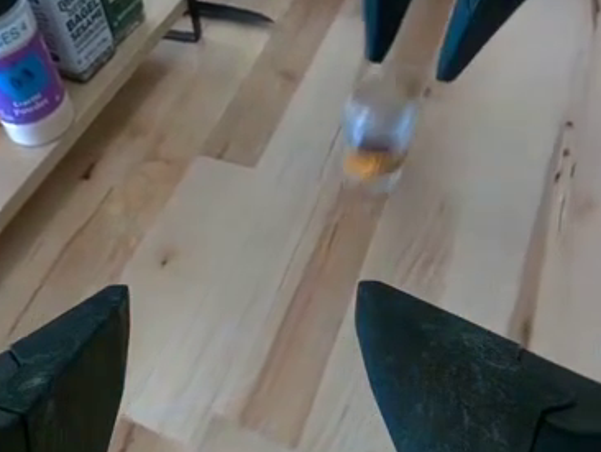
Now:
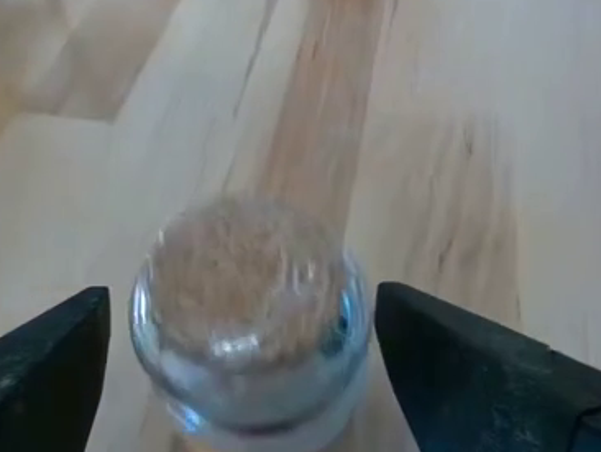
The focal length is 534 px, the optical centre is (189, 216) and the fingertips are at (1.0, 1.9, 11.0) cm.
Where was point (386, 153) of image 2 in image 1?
[399, 204]
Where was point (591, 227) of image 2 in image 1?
[490, 255]
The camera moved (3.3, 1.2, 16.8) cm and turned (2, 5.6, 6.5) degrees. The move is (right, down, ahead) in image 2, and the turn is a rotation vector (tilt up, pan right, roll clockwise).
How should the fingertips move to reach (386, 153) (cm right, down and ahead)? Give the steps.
Match in image 1: (399, 204)
Lens distortion: small
Corrected for the turn = (399, 204) rotated by (-2, -5.6, -6.5) degrees = (339, 203)
Shift in y = 203 − 153 = 50 px
Pixels from centre = 203 − 216 = -13 px
Depth = (focal length × move down − pixels from centre × move ahead) / shift = (534 × 1.2 − (-13) × 16.8) / 50 = (640.8 − (-218.4)) / 50 = 859.2 / 50 = 17.2 cm
Right of the camera = (x − centre x) × depth / focal length = (386 − 189) × 17.2 / 534 = 6.3 cm
Down from the camera = (y − centre y) × depth / focal length = (153 − 216) × 17.2 / 534 = -2.0 cm
Offset = (right, down, depth) − fingertips = (6.3, -2.0, 17.2) − (1.0, 1.9, 11.0) = (5.3, -3.9, 6.2) cm
Would closing now pinch that exact spot? no
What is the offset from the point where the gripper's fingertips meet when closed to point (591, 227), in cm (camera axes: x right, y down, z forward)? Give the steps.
Match in image 1: (490, 255)
Lens distortion: small
Corrected for the turn = (490, 255) rotated by (-2, -5.6, -6.5) degrees = (429, 242)
Shift in x = 429 − 591 = -162 px
Pixels from centre = 429 − 189 = 240 px
Depth = (focal length × move right − pixels from centre × move ahead) / shift = (534 × 3.3 − 240 × 16.8) / (-162) = (1762.2 − 4032) / (-162) = -2269.8 / (-162) = 14.0 cm
Right of the camera ≈ 10.7 cm
Down from the camera ≈ 0.3 cm
Offset = (right, down, depth) − fingertips = (10.7, 0.3, 14.0) − (1.0, 1.9, 11.0) = (9.7, -1.6, 3.0) cm
Would closing now pinch that exact spot? no
